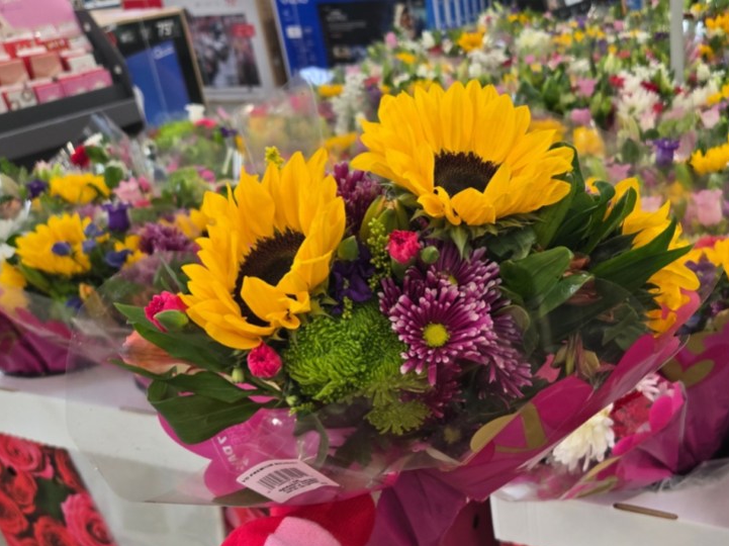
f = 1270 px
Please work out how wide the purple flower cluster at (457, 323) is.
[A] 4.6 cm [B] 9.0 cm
[B] 9.0 cm
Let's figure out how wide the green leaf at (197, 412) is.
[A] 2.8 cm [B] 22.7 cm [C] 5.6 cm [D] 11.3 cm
[A] 2.8 cm
